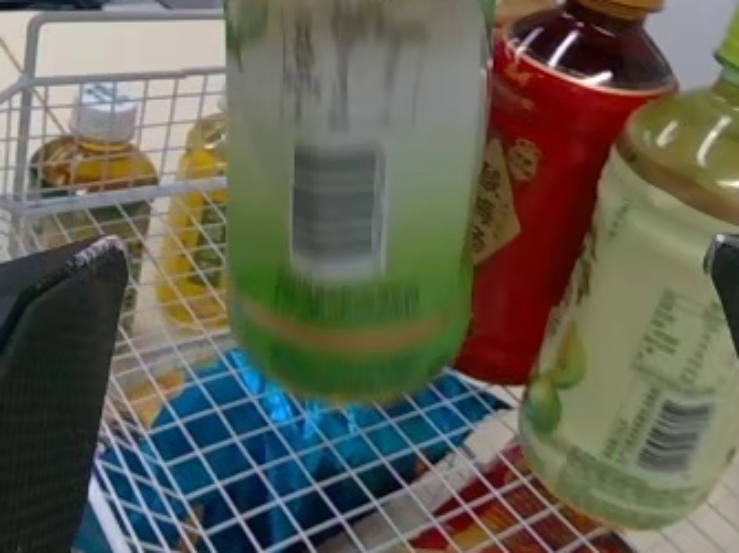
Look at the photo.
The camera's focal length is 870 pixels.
The white cap seen at (105,113) measures 30 millimetres across.
